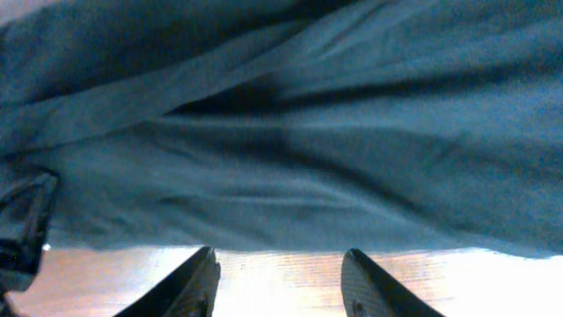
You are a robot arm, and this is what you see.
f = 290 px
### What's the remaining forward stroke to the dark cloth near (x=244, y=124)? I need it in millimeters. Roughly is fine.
79 mm.

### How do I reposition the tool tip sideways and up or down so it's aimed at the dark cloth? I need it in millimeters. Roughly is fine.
Left 19 mm / up 22 mm.

